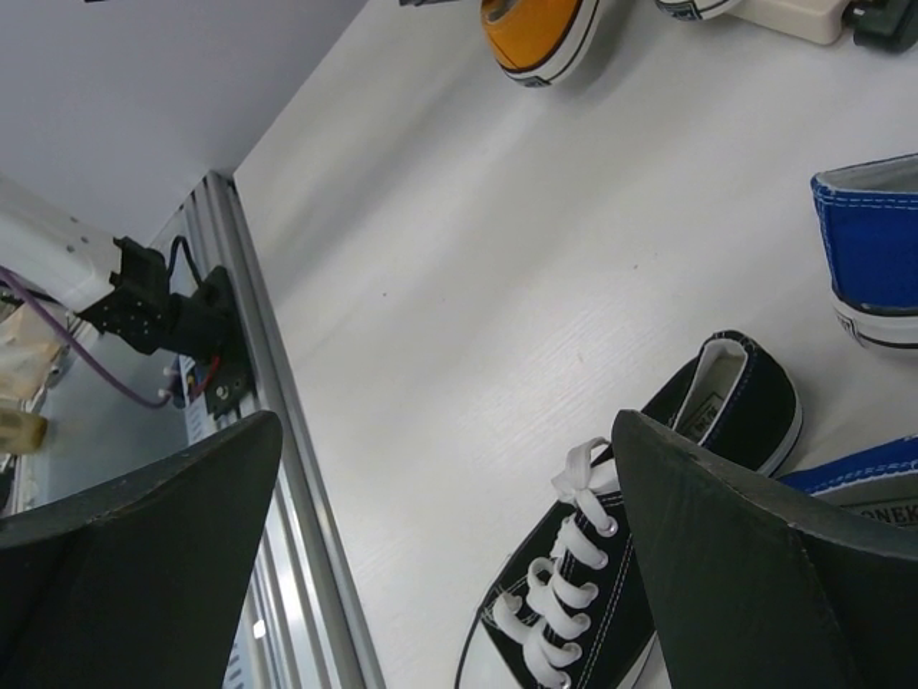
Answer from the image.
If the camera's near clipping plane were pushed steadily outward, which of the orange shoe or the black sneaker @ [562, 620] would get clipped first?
the black sneaker
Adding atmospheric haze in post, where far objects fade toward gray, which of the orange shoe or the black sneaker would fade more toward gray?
the orange shoe
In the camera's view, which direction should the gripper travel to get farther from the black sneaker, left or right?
left
